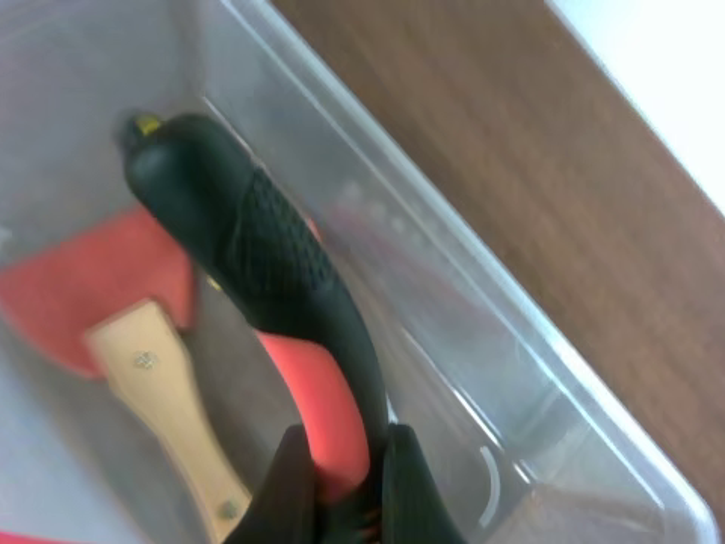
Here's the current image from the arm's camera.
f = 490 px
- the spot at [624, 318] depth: 0.302 m
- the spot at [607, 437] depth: 0.280 m
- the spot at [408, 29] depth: 0.323 m
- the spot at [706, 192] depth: 0.341 m
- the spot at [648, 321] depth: 0.305 m
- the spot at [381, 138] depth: 0.297 m
